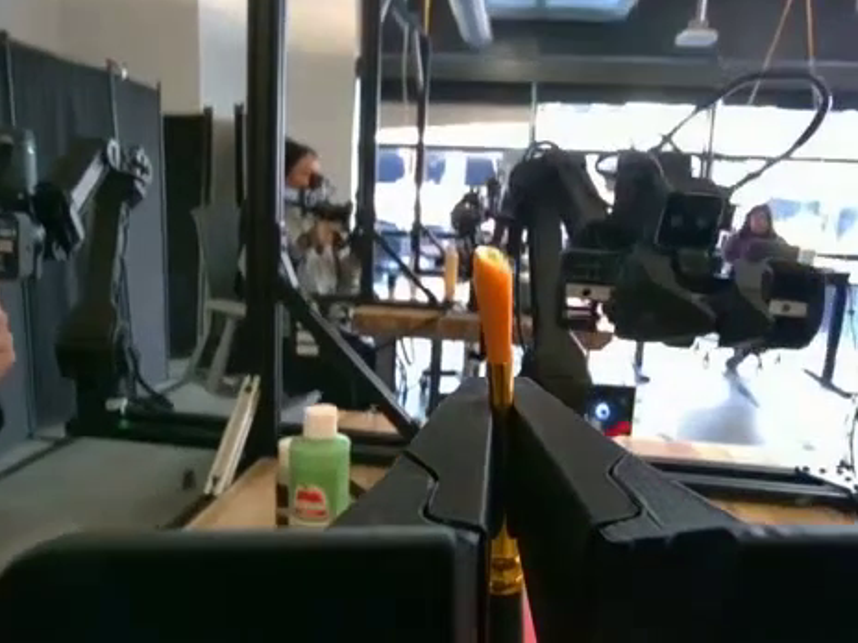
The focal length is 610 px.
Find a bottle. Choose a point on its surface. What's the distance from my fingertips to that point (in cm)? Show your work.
Where the fingertips would meet: pixel (510, 408), depth ≈ 10.9 cm
Bottle: pixel (320, 448), depth ≈ 48.0 cm
Forward = object depth - fingertip depth = 48.0 - 10.9 = 37.1 cm
Right of the fingertips ≈ -11.4 cm
Down from the fingertips ≈ 9.5 cm
Straight-line distance = √(forward² + right² + down²) = √(37.1² + (-11.4)² + 9.5²) = 40.0 cm
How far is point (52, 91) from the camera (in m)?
2.772
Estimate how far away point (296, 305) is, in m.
0.740
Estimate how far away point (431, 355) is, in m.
1.987
